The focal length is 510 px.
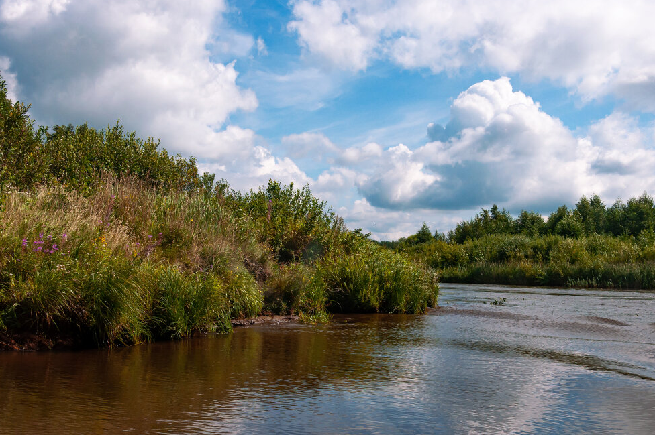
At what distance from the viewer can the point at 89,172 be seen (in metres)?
14.1

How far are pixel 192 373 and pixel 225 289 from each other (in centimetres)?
436

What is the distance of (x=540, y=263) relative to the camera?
123 feet

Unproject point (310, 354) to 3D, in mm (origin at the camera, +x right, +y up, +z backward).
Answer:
(-240, -1968, -7214)

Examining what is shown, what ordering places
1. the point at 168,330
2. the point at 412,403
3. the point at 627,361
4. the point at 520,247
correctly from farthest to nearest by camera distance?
the point at 520,247, the point at 168,330, the point at 627,361, the point at 412,403

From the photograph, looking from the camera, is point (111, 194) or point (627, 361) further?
point (111, 194)

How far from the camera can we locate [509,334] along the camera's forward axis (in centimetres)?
951

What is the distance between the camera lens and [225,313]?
31.5ft

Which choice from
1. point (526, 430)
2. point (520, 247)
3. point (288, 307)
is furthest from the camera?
point (520, 247)

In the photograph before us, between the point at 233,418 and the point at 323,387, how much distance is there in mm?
1322

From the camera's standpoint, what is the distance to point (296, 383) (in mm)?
5502

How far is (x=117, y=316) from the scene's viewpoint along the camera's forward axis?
24.3 ft

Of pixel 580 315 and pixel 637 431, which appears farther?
pixel 580 315

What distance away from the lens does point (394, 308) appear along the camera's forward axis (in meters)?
13.0

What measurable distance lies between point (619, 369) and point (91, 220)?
9007 millimetres

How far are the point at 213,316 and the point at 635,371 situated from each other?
21.9ft

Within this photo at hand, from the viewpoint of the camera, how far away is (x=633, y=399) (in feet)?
16.3

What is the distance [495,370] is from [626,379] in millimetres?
1508

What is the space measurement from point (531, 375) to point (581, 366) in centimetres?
106

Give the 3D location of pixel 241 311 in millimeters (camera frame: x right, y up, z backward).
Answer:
(-1767, -1944, -10516)

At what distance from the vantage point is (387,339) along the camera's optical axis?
28.7 ft

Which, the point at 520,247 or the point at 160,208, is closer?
the point at 160,208

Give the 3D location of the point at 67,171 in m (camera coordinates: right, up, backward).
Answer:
(-7.26, 1.28, -14.67)
